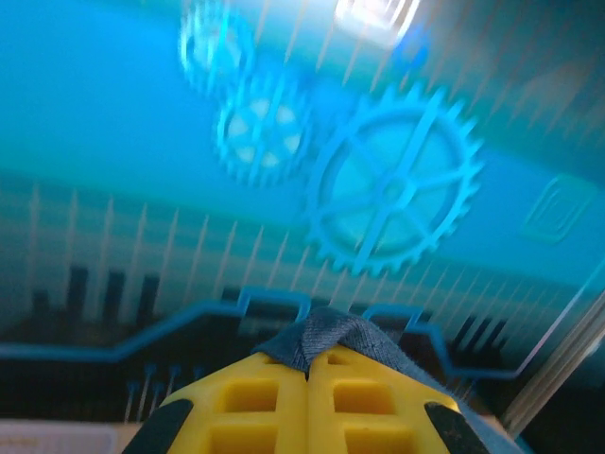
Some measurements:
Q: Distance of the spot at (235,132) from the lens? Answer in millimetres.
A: It's 432 millimetres away.
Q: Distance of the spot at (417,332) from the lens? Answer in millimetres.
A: It's 687 millimetres away.
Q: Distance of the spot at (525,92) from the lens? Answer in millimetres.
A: It's 507 millimetres away.
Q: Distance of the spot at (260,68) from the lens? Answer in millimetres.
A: It's 406 millimetres away.
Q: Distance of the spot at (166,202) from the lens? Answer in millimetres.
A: It's 449 millimetres away.
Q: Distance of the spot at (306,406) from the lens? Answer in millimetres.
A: It's 63 millimetres away.
